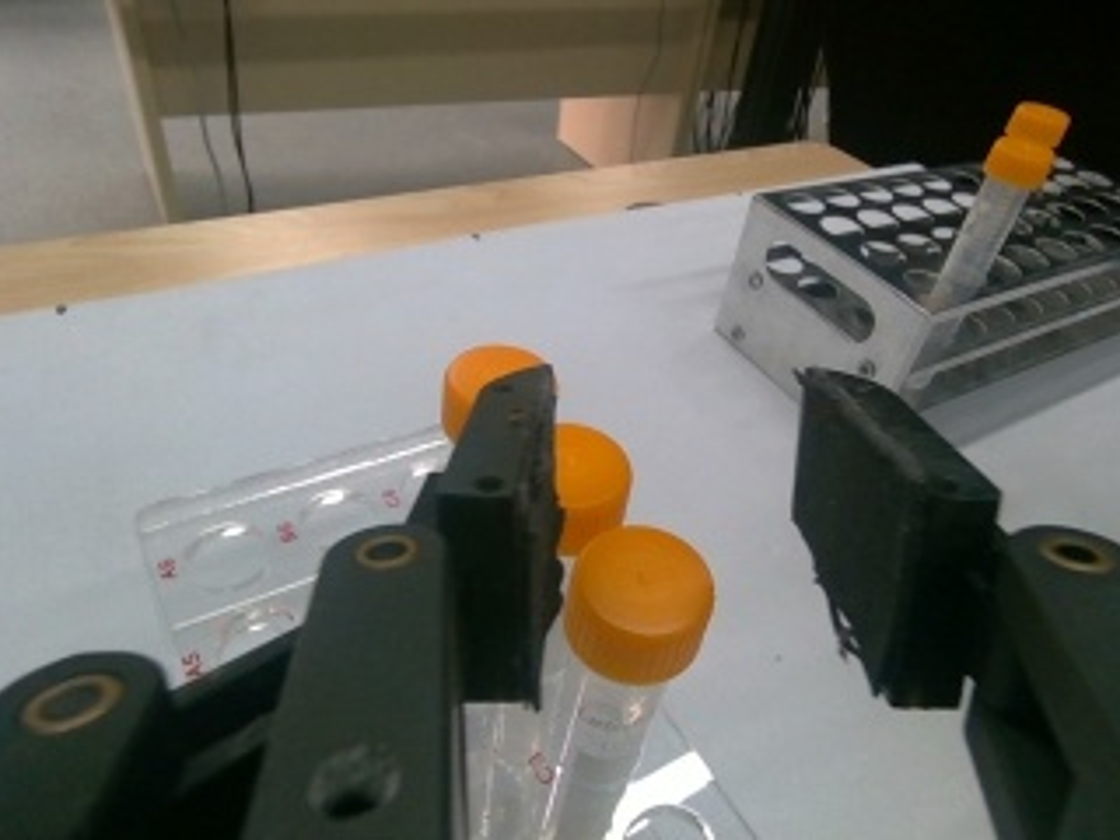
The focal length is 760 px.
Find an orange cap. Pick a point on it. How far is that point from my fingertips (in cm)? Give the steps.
Where the fingertips would meet: pixel (669, 433), depth ≈ 11.2 cm
Orange cap: pixel (642, 596), depth ≈ 10.5 cm
Forward = object depth - fingertip depth = 10.5 - 11.2 = -0.7 cm
Right of the fingertips ≈ -0.4 cm
Down from the fingertips ≈ 2.2 cm
Straight-line distance = √(forward² + right² + down²) = √((-0.7)² + (-0.4)² + 2.2²) = 2.3 cm
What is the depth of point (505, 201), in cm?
50.9
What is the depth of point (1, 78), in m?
2.161
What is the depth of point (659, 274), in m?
0.421
